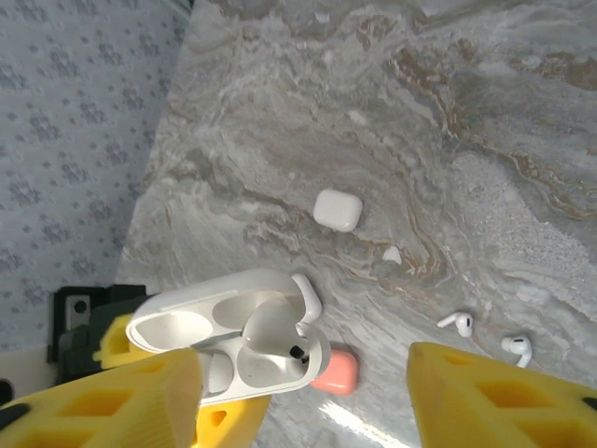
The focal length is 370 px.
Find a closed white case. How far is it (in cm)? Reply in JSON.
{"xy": [338, 210], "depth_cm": 42.4}
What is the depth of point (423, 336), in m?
0.36
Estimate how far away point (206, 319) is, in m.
0.11
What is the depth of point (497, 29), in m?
0.38
